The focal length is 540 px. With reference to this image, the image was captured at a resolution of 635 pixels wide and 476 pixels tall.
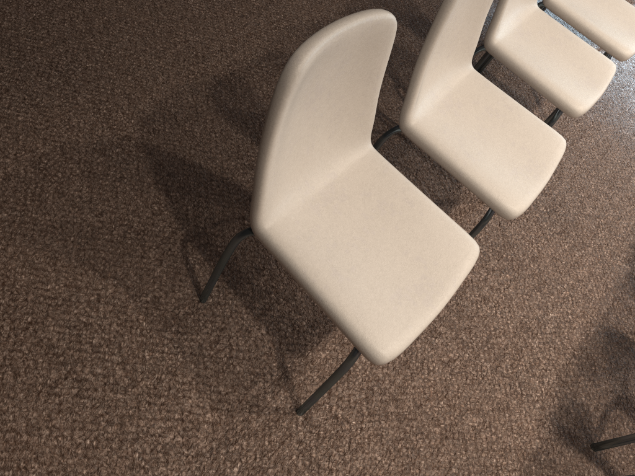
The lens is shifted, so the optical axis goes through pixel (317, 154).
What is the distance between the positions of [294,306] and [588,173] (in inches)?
61.3

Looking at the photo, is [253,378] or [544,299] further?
[544,299]

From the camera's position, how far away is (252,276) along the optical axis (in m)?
1.67

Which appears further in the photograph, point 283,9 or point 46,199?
point 283,9

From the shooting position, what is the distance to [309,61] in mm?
1000

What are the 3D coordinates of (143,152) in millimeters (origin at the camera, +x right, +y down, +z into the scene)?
(-580, -4, 1812)

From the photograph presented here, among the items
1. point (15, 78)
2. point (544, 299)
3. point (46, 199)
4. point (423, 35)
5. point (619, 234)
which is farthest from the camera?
point (423, 35)

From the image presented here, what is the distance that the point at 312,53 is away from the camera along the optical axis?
1.00 m

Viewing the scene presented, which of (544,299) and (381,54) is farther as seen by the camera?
(544,299)

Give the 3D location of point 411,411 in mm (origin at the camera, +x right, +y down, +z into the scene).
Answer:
(272, 746, 1572)

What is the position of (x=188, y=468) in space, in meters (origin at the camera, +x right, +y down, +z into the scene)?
(-0.31, 0.77, 1.33)

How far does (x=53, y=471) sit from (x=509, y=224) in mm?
1675

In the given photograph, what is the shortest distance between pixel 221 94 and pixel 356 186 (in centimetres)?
86

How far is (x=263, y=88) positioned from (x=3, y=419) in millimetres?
1353

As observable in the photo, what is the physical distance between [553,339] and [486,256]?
1.14ft

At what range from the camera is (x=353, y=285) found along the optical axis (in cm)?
123

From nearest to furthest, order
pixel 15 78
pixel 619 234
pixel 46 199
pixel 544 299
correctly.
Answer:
pixel 46 199
pixel 15 78
pixel 544 299
pixel 619 234

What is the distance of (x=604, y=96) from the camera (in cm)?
286

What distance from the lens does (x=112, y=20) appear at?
212 cm

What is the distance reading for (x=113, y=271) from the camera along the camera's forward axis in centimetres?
155

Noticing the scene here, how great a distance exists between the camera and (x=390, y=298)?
1239 millimetres

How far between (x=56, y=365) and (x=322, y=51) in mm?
1043

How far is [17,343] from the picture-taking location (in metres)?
1.37
